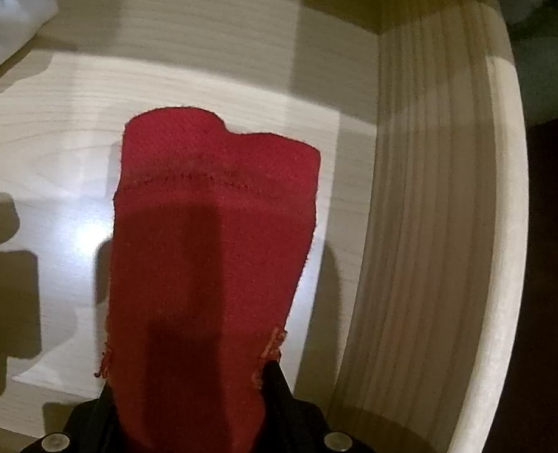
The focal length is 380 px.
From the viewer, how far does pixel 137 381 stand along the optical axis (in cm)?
8.0

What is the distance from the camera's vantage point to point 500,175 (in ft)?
0.309

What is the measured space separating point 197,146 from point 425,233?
0.078 m

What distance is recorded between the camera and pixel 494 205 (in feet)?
0.308

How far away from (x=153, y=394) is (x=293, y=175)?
0.229 feet

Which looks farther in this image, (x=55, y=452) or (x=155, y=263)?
(x=155, y=263)

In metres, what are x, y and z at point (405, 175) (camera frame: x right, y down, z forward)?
(0.048, -0.020, 0.135)

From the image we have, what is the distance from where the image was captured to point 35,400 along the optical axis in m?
0.106

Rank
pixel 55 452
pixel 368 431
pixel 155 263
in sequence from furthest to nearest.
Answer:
pixel 368 431 > pixel 155 263 > pixel 55 452

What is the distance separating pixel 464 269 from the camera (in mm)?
101

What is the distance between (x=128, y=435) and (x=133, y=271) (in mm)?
42

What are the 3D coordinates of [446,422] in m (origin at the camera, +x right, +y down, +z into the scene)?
(0.049, 0.051, 0.086)

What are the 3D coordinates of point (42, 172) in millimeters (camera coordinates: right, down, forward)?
(-83, -22, 114)

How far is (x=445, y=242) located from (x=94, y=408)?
0.365 feet

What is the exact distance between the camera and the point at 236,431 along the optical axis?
82 millimetres

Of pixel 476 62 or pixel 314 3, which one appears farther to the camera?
pixel 314 3

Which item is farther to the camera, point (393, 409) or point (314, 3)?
point (314, 3)

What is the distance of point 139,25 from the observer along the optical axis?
0.130 m

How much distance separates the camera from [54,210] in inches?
4.52

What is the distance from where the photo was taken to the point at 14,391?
103mm

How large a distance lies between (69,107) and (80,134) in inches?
0.49

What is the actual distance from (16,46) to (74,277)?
92mm

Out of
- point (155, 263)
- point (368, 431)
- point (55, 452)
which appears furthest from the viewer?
point (368, 431)
